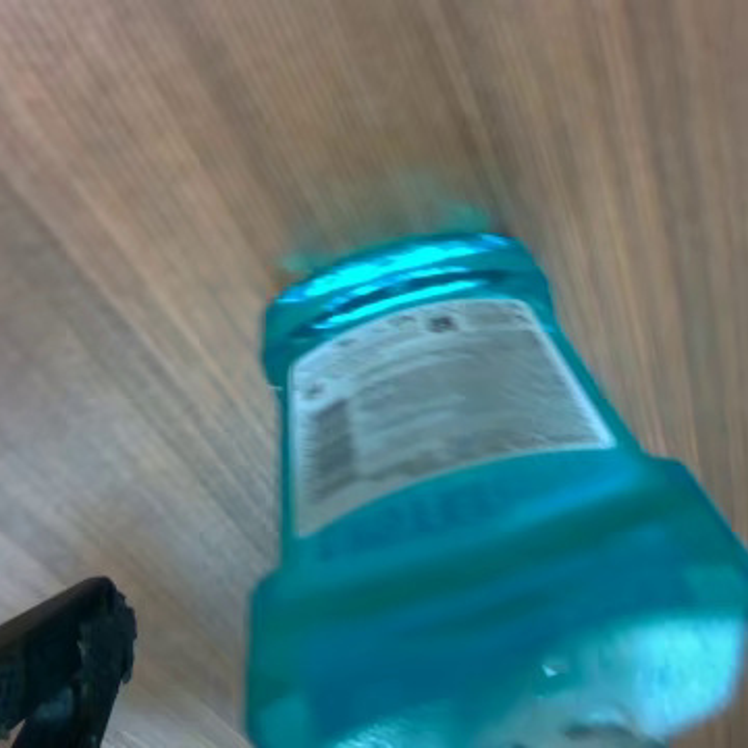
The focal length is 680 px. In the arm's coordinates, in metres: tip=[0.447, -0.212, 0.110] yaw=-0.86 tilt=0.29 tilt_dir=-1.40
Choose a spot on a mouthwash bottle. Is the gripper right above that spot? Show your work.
Mouthwash bottle: at (503, 603)
Spot straight below the gripper: (440, 545)
Error right in the picture ≈ 0.007 m
Error up in the picture ≈ -0.001 m
Picture right, in the arm's axes = (cos(yaw), sin(yaw)) = (cos(-0.86), sin(-0.86)) = (0.652, -0.758)
Picture up, in the arm's axes = (-sin(yaw), cos(yaw)) = (0.758, 0.652)
Move = error right * picture right + error up * picture up = 0.007 * (0.652, -0.758) + (-0.001) * (0.758, 0.652) = (0.004, -0.006) m
Target = tip + move = (0.447, -0.212) + (0.004, -0.006) = (0.451, -0.218) m
Distance to move = sqrt(0.004^2 + (-0.006)^2) = 0.007 m
Lined up (within 0.02 m)? 0.007 < 0.02, so yes
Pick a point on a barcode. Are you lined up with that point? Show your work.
Barcode: at (329, 445)
Spot straight below the gripper: (440, 545)
Error right in the picture ≈ -0.015 m
Error up in the picture ≈ -0.007 m (as if seen from straight overhead; perspective puts the point's pixel above the landing spot)
Picture right, in the arm's axes = (cos(yaw), sin(yaw)) = (cos(-0.86), sin(-0.86)) = (0.652, -0.758)
Picture up, in the arm's axes = (-sin(yaw), cos(yaw)) = (0.758, 0.652)
Move = error right * picture right + error up * picture up = -0.015 * (0.652, -0.758) + (-0.007) * (0.758, 0.652) = (-0.015, 0.007) m
Target = tip + move = (0.447, -0.212) + (-0.015, 0.007) = (0.432, -0.205) m
Distance to move = sqrt((-0.015)^2 + 0.007^2) = 0.017 m
Lined up (within 0.02 m)? 0.017 < 0.02, so yes
